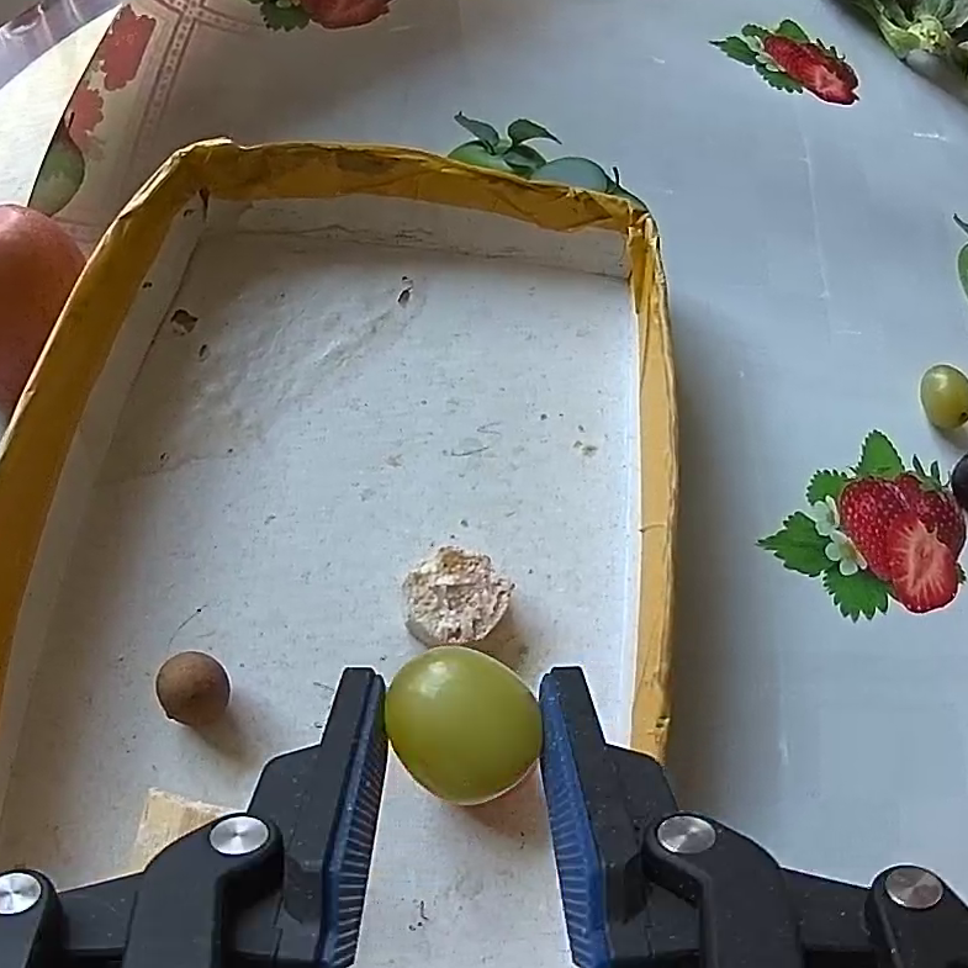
> Tell me the width of the green grape located at (x=459, y=712) in the real world. A rough figure will do.
0.03 m
> depth from camera for the yellow-rimmed tray
A rough figure will do.
0.27 m
> Tell me how far into the scene the green grape located at (x=459, y=712) sits, measured from the camera. A rough figure will do.
0.11 m
